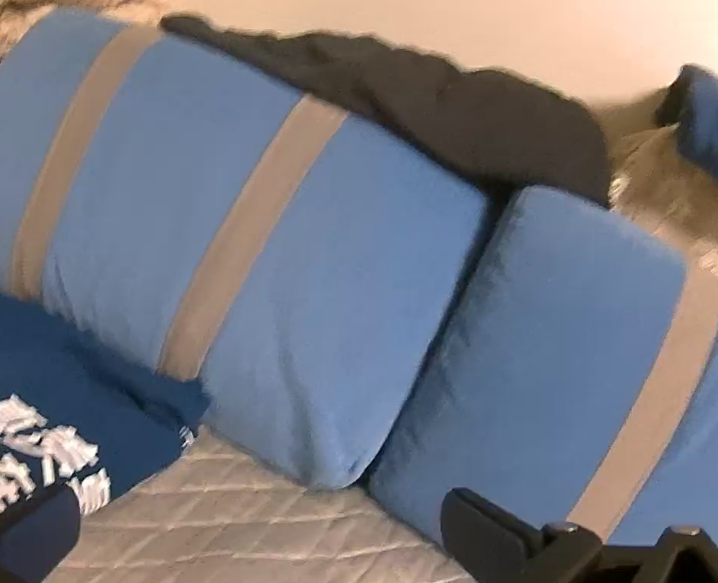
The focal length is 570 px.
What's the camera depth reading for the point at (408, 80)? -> about 514 millimetres
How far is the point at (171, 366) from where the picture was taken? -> about 498 millimetres
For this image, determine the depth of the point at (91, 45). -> about 512 millimetres
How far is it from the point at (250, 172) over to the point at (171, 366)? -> about 191 millimetres
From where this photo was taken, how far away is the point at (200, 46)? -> about 526 millimetres
